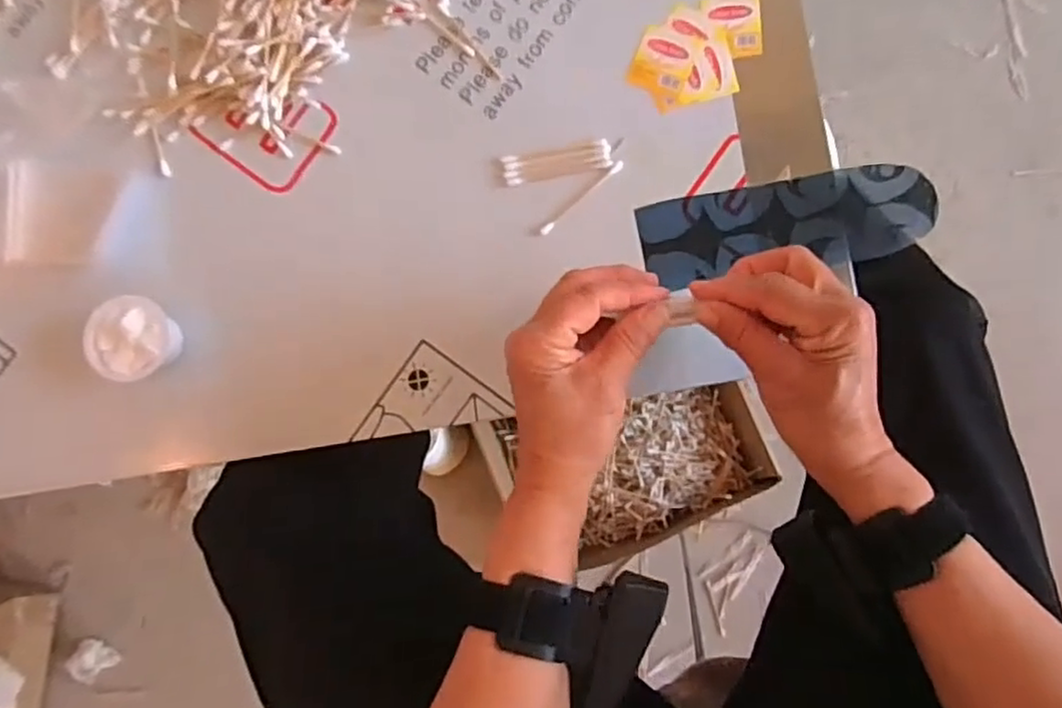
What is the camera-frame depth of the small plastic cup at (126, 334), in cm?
44.6
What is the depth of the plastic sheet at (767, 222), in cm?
45.1
